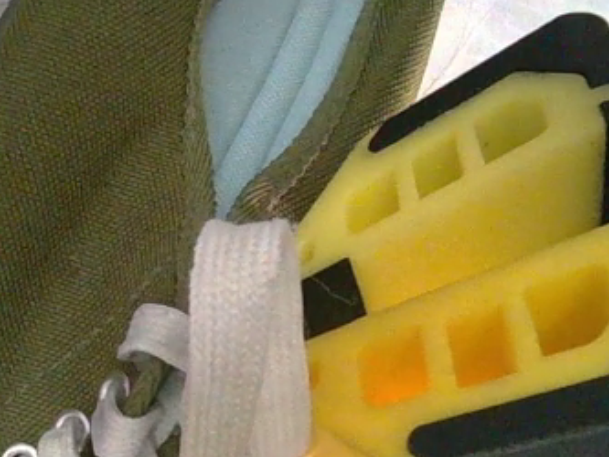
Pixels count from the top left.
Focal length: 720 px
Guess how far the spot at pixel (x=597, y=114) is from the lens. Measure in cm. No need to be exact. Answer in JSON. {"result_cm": 10}
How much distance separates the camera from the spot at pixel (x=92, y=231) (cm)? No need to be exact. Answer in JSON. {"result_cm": 13}
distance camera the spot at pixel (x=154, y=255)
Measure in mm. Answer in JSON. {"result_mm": 136}
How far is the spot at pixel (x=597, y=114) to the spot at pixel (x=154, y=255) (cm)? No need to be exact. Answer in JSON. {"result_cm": 8}
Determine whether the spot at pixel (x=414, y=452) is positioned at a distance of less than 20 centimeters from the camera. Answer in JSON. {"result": true}
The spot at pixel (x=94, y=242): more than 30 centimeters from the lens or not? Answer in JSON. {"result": false}
